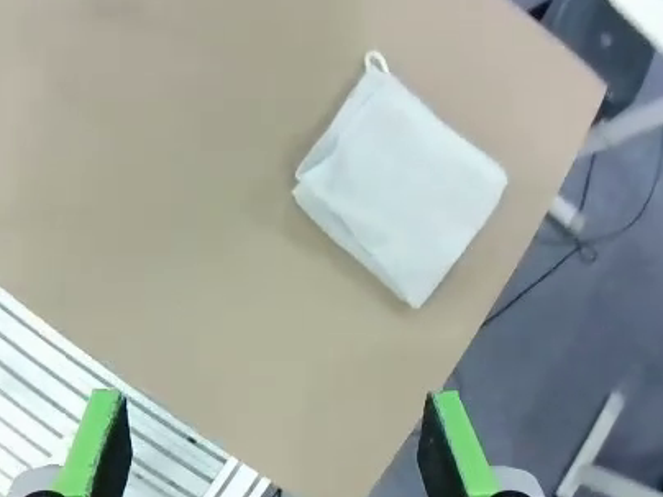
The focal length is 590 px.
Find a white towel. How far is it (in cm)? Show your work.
Position in the image: (401, 192)
Endpoints: (330, 125), (467, 243)
Span in the image = √((467 - 330)² + (243 - 125)²) = 181 px
Actual span ≈ 18.3 cm
Distance from the camera = focal length × actual span / span in the image = 590 × 18.3 / 181 = 59.7 cm
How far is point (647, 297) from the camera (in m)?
1.576
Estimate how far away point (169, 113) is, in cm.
58.3
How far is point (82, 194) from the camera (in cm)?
56.7
